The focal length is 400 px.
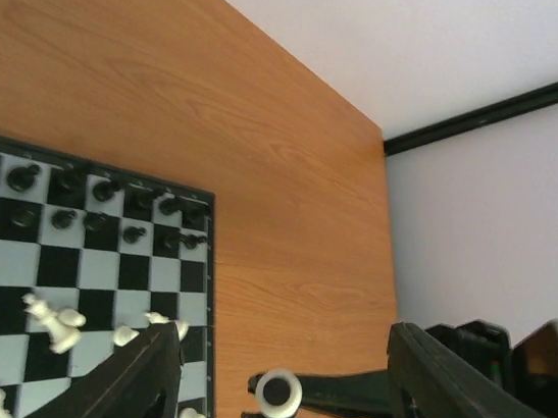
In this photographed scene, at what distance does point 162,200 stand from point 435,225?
0.613m

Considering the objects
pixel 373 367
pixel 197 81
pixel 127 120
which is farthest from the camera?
pixel 373 367

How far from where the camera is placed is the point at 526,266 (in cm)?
69.1

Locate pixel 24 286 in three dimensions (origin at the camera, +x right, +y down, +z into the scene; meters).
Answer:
(-0.182, 0.056, 0.285)

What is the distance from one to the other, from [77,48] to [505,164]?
740 millimetres

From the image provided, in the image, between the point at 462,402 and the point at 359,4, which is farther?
the point at 359,4

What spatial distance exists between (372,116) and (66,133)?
0.632 metres

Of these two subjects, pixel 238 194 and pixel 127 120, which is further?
pixel 238 194

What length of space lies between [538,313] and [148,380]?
0.756 metres

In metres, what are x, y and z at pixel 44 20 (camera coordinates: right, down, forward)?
(-0.212, -0.170, 0.355)

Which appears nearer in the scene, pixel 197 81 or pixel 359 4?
pixel 197 81

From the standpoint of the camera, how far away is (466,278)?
29.57 inches

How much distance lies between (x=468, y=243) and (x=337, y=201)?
29.6 centimetres

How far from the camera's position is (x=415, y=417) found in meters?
0.084

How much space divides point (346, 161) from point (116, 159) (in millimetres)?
442

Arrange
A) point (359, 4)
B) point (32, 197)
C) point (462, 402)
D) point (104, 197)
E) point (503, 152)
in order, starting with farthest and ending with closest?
point (503, 152)
point (359, 4)
point (104, 197)
point (32, 197)
point (462, 402)

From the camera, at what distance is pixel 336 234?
2.112ft

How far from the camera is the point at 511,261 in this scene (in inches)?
27.91

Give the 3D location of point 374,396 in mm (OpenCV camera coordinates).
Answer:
(36, 70, 150)

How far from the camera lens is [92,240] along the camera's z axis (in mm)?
329

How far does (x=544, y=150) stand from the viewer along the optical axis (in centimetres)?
72.0

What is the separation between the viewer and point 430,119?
0.843 metres

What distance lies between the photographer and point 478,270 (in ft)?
2.429
